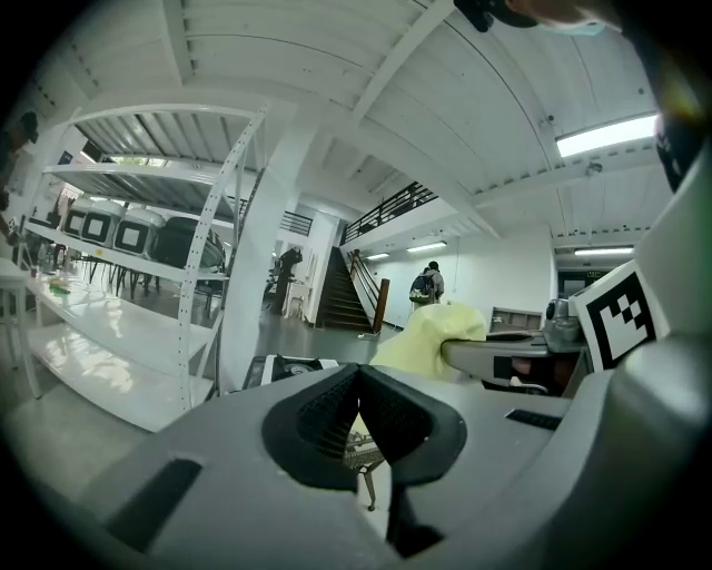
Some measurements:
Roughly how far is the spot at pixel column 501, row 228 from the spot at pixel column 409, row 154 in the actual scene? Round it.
Approx. 2.6m
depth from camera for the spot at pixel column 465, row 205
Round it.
Approx. 2.1m
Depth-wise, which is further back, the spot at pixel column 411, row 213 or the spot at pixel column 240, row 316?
The spot at pixel column 411, row 213
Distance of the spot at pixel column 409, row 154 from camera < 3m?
Yes
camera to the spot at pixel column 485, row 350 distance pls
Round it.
Approx. 0.1m
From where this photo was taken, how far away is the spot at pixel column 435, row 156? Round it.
Approx. 1.7m
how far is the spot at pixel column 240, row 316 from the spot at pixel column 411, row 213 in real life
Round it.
Approx. 3.7m
